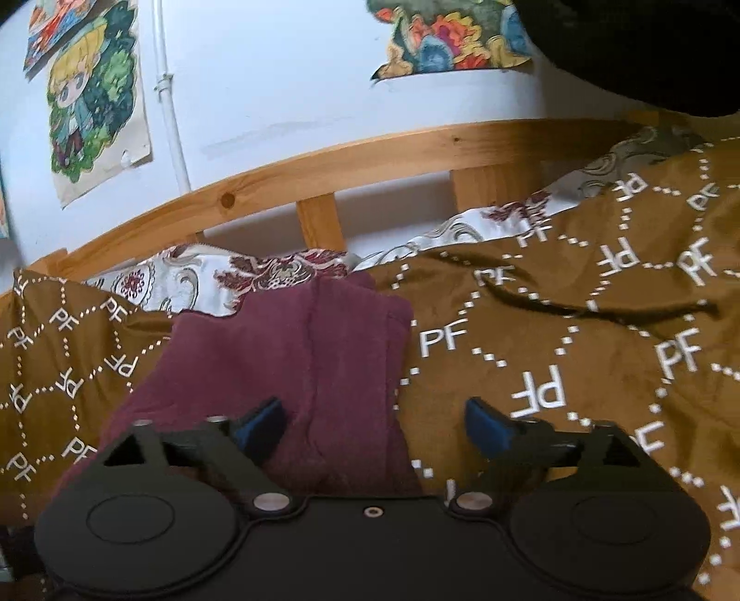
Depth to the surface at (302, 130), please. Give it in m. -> The depth is 0.409 m.
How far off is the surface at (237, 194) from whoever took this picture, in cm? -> 38.2 cm.
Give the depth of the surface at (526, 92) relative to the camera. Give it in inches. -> Looks like 14.8 in.
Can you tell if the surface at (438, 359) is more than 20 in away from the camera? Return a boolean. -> false
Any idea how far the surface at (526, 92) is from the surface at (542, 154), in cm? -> Roughly 11.9 cm in a straight line.
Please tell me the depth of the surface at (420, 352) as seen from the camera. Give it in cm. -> I'd say 21.7 cm.
